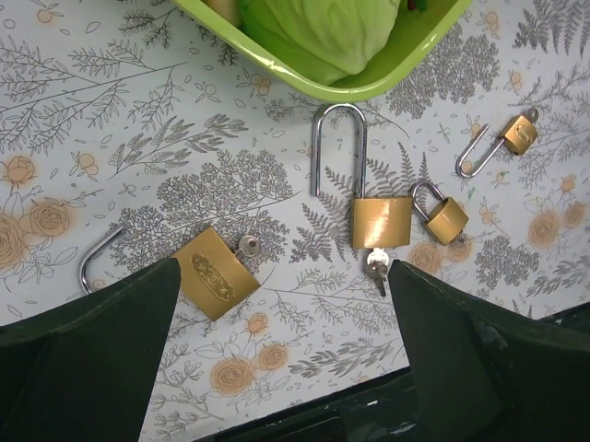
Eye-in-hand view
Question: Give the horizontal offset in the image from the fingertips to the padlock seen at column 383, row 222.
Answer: Something like 0.084 m right.

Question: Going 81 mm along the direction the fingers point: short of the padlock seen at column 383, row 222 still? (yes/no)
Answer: Yes

